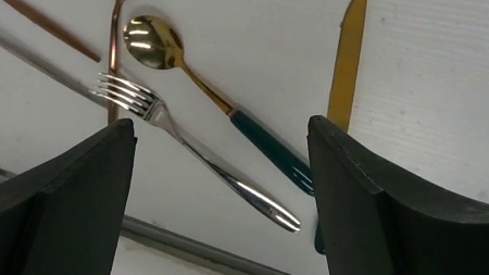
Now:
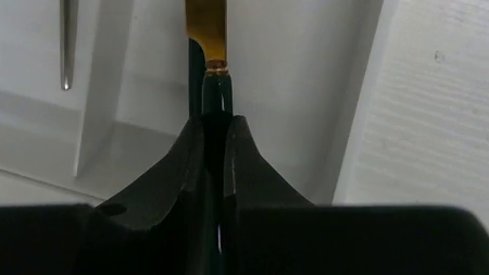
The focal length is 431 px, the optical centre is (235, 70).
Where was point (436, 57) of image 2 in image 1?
out of view
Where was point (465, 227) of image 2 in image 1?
on the gripper
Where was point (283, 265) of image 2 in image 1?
on the gripper
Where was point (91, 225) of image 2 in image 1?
on the gripper
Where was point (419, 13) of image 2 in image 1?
out of view
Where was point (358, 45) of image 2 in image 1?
out of view
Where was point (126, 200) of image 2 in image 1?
on the gripper
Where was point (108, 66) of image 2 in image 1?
out of view
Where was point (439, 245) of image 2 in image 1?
on the gripper
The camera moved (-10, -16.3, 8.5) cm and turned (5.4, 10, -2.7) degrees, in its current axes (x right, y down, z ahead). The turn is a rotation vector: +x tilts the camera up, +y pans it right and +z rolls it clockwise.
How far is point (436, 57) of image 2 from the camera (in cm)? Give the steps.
Match in image 1: out of view, so can't triangulate
Depth by eye ≈ 17.9 cm
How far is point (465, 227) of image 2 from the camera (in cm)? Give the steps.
Match in image 1: it moves with the camera, so can't triangulate
Depth by eye ≈ 3.2 cm
